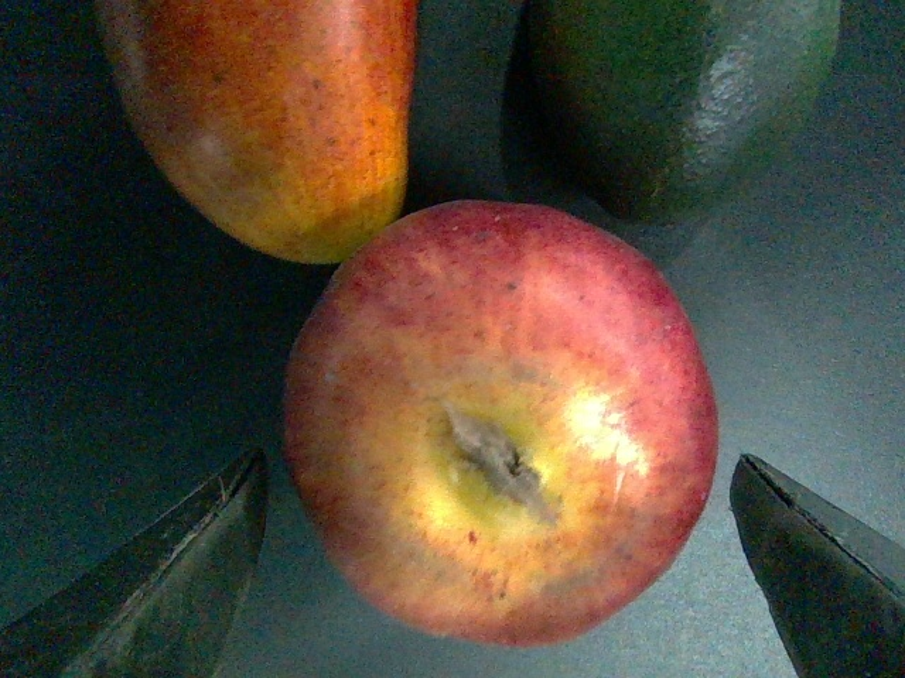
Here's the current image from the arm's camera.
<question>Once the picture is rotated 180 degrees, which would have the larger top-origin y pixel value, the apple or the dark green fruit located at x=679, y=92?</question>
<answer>the dark green fruit</answer>
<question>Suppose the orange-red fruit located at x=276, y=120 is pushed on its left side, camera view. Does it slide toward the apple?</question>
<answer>yes</answer>
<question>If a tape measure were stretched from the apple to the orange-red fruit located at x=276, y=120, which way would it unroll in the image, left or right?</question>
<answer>left</answer>
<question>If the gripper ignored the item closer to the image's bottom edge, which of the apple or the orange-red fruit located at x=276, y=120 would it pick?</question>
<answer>the orange-red fruit</answer>
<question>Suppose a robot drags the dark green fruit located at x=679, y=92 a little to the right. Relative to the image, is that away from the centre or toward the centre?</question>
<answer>away from the centre</answer>
